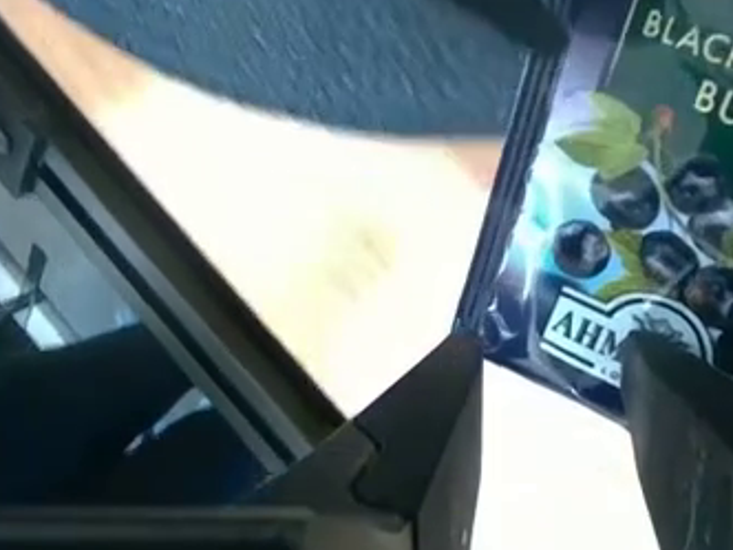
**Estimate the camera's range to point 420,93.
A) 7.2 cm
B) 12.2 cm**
B)

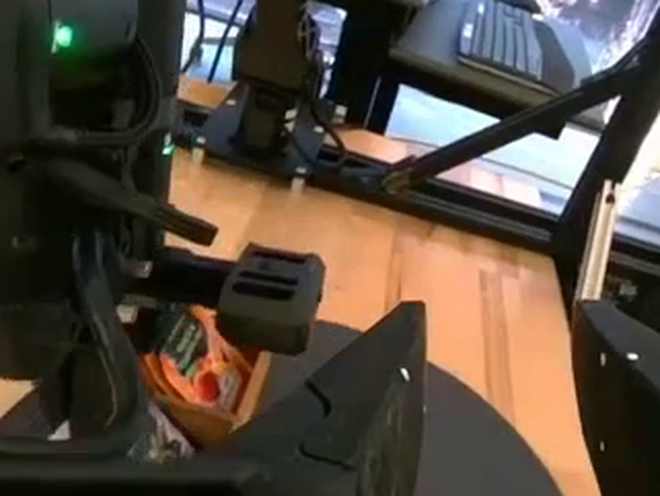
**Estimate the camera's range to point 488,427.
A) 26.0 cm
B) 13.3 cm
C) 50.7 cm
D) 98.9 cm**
C)

